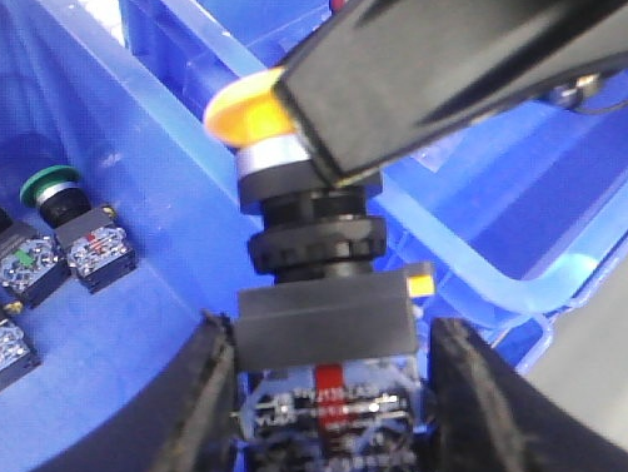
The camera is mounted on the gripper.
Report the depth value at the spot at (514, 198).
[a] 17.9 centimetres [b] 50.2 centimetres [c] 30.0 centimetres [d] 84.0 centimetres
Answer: b
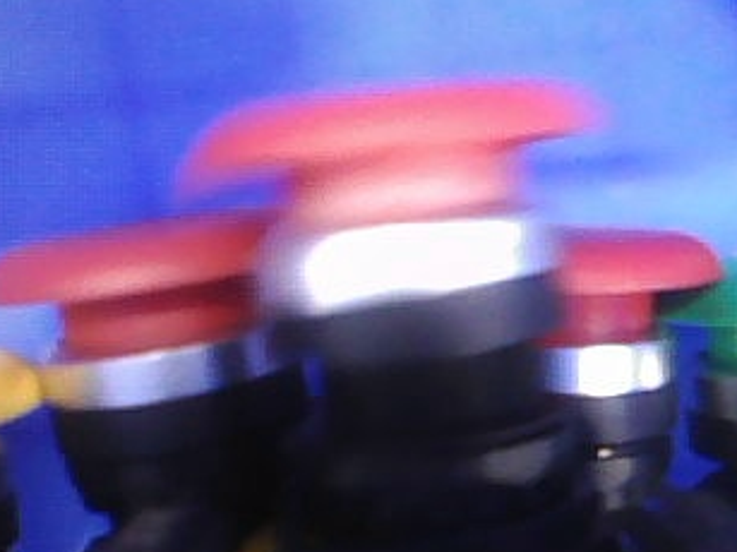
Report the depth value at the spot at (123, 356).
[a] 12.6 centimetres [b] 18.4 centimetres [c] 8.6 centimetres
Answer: a
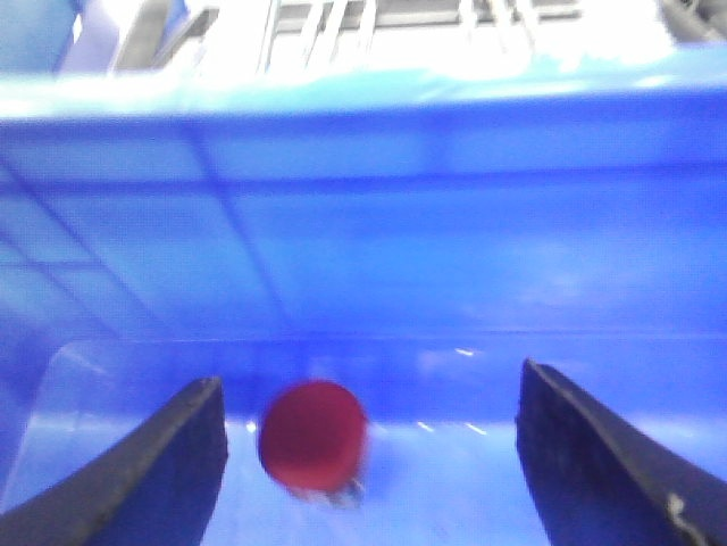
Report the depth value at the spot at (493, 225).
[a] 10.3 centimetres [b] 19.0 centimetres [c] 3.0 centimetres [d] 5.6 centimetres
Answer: b
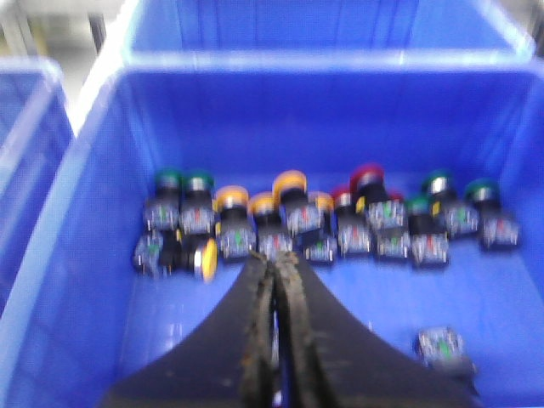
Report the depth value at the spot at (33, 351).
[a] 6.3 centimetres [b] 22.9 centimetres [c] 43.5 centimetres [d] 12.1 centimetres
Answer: b
